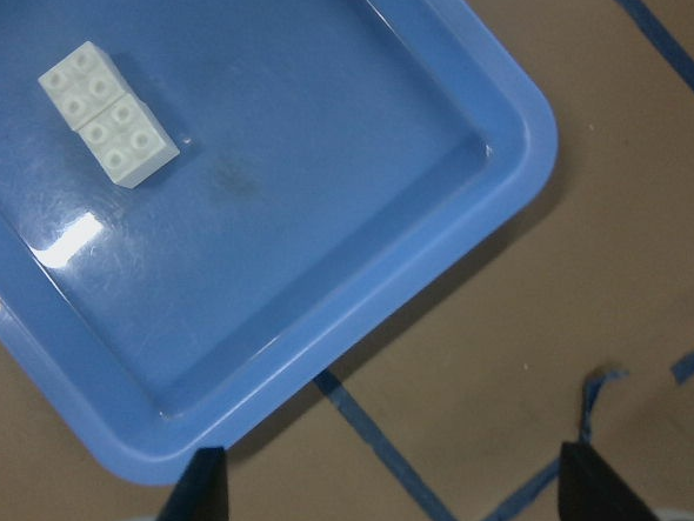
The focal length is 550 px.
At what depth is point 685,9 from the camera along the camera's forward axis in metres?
0.27

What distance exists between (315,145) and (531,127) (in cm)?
10.5

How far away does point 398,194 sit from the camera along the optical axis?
27.8 centimetres

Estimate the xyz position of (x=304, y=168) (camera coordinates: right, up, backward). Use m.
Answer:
(-0.022, 0.047, -0.281)

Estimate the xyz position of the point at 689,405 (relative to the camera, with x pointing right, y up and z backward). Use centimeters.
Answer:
(17.1, -7.2, -27.1)

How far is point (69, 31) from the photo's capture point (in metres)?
0.29

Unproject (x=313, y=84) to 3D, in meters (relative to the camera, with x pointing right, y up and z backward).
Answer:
(-0.017, 0.090, -0.280)

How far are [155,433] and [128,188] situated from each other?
126mm

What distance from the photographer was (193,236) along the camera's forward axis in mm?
285

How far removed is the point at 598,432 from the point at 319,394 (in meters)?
0.14

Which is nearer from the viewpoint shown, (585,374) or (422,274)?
(422,274)

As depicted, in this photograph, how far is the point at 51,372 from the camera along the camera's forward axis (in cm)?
25.9

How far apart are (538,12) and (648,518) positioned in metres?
0.24

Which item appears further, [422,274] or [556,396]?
[556,396]

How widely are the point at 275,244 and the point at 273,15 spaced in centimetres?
11.7

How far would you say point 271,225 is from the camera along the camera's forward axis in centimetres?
28.2

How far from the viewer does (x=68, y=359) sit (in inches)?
10.57

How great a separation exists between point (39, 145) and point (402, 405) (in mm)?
234

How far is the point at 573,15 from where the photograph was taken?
0.895 ft

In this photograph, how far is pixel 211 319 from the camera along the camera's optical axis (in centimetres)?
28.5

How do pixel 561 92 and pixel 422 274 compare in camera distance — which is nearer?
pixel 422 274
